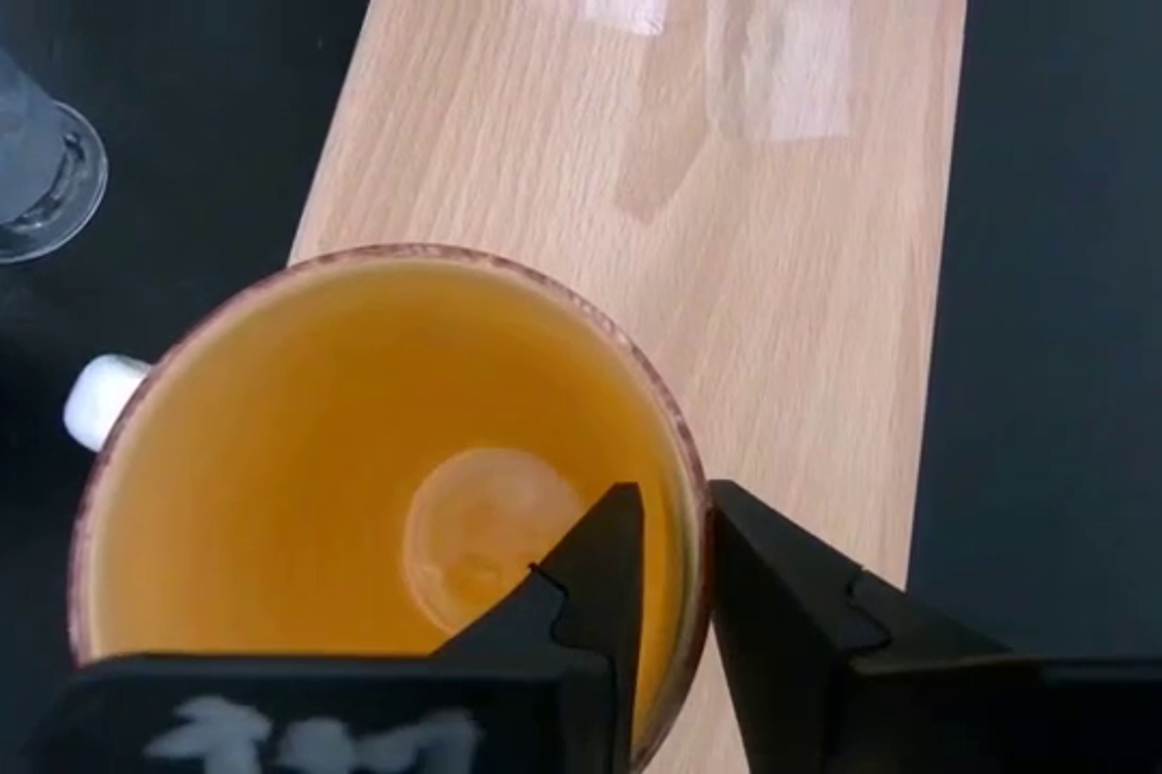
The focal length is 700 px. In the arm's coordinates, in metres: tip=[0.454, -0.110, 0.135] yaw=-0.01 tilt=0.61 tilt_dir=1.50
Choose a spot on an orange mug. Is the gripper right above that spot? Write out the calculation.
Orange mug: pixel (381, 428)
Going straight down, the gripper lands at: (671, 509)
Gap right in the image ≈ -0.053 m
Gap up in the image ≈ 0.017 m
Image right, in the arm's axes = (cos(yaw), sin(yaw)) = (cos(-0.01), sin(-0.01)) = (1.000, -0.010)
Image up, in the arm's axes = (-sin(yaw), cos(yaw)) = (0.010, 1.000)
Move = gap right × image right + gap up × image up = -0.053 × (1.000, -0.010) + 0.017 × (0.010, 1.000) = (-0.053, 0.018) m
Target = tip + move = (0.454, -0.110) + (-0.053, 0.018) = (0.401, -0.092) m
Distance to move = √((-0.053)² + 0.018²) = 0.056 m
Lined up (within 0.02 m)? 0.056 ≥ 0.02, so no
